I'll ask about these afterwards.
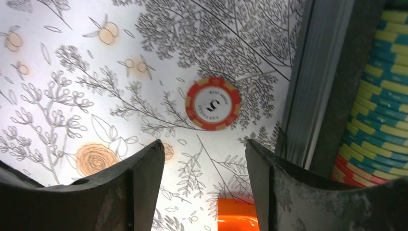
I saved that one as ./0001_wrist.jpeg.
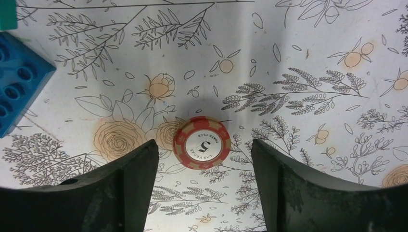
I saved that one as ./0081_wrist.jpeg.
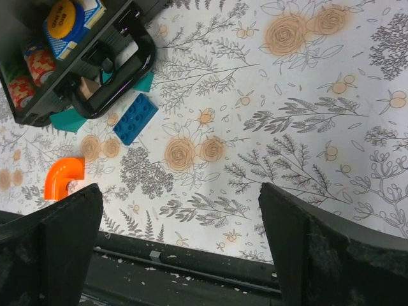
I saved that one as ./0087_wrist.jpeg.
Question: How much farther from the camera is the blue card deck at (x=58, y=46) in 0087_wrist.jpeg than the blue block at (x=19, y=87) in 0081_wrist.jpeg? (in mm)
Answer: 226 millimeters

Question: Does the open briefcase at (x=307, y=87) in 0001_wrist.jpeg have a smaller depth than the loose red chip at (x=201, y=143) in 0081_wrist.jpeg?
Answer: yes

